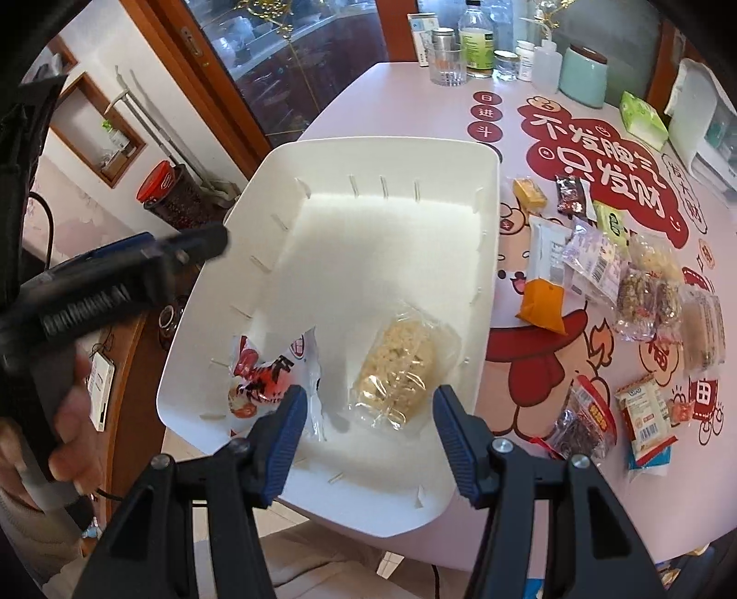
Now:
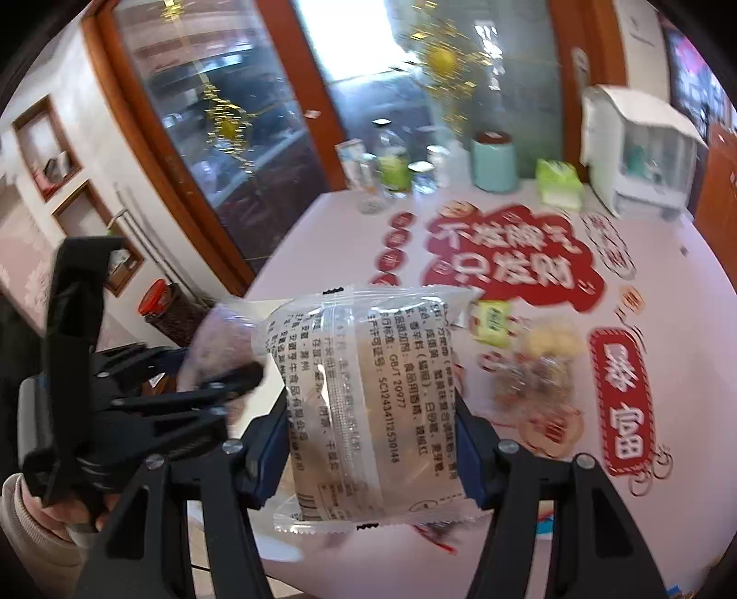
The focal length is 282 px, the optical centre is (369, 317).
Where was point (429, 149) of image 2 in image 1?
[519, 42]
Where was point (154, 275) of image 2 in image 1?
[157, 158]
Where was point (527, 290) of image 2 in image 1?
[629, 204]
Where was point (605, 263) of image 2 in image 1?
[686, 211]
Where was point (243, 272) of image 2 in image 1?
[259, 149]
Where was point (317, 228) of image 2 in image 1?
[379, 90]
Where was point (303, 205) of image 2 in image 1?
[347, 75]
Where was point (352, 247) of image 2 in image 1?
[431, 110]
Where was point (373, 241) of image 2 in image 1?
[457, 109]
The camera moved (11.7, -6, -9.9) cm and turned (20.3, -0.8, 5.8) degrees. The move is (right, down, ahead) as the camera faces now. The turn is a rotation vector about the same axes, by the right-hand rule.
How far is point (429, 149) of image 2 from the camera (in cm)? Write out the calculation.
In image 1: (519, 42)
Lens distortion: too large to triangulate
Depth ≈ 58.5 cm
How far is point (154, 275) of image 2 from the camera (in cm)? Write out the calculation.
In image 1: (157, 158)
Lens distortion: too large to triangulate
Depth ≈ 118.5 cm
